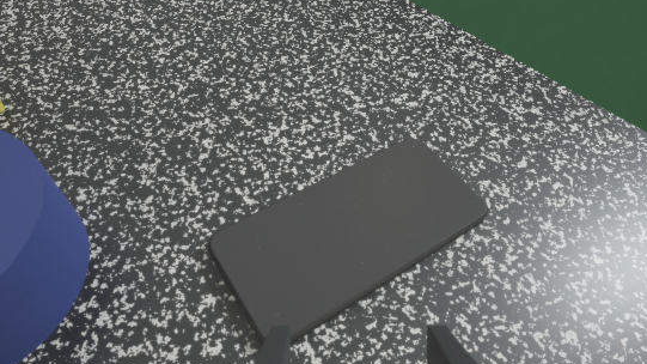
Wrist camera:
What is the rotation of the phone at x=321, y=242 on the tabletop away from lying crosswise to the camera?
33 deg
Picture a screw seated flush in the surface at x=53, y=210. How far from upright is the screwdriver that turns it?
90 deg
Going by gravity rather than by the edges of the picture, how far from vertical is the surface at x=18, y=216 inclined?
90 deg
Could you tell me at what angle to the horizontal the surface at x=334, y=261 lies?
0 deg
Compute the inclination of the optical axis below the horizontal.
51 deg
